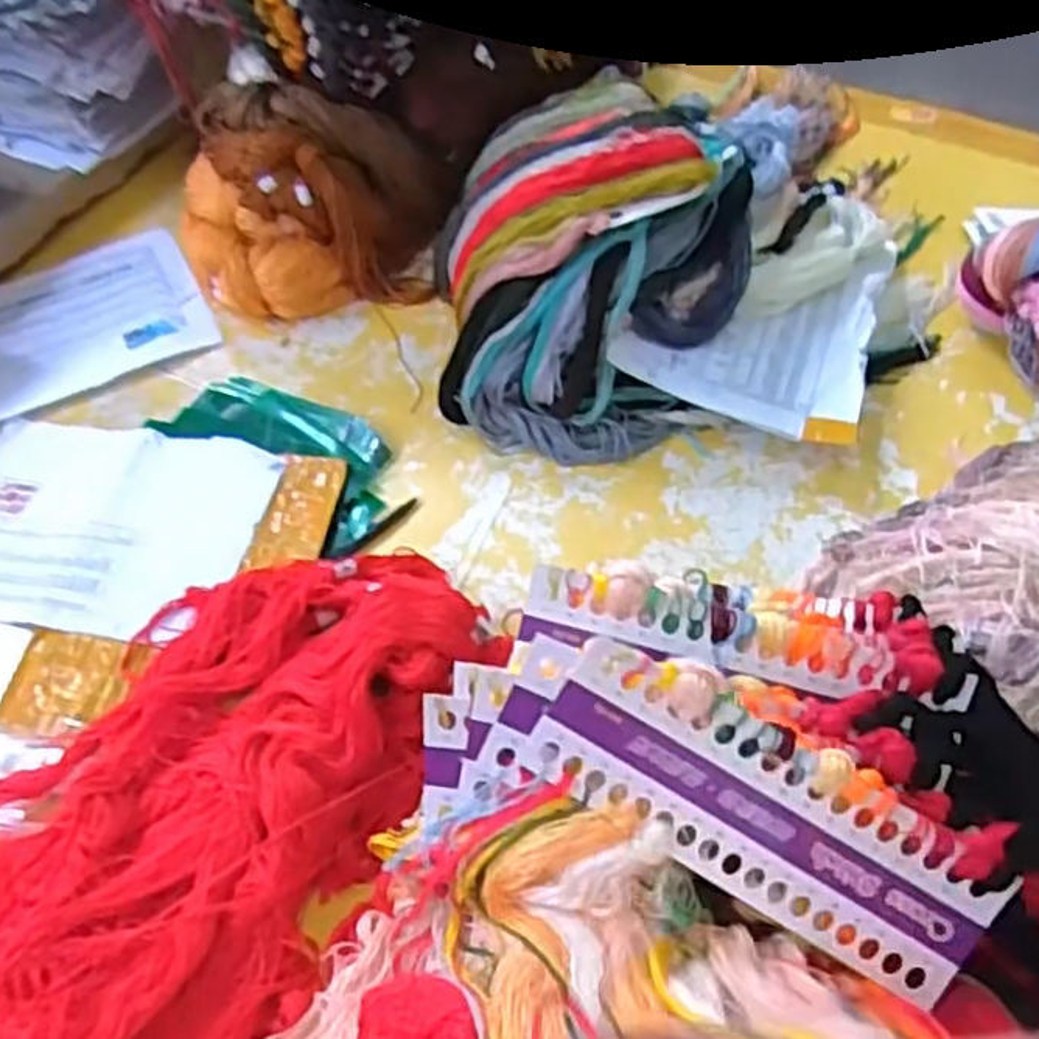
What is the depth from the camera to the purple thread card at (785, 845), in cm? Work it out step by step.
Edges: (563, 680), (972, 952)
Physical size across the view ≈ 24.6 cm
Size in the image = sqrt((972 - 563)^2 + (952 - 680)^2) = 491 px
Focal length ≈ 960 px
Distance = focal length * physical size / size in the image = 960 * 24.6 / 491 = 48.1 cm
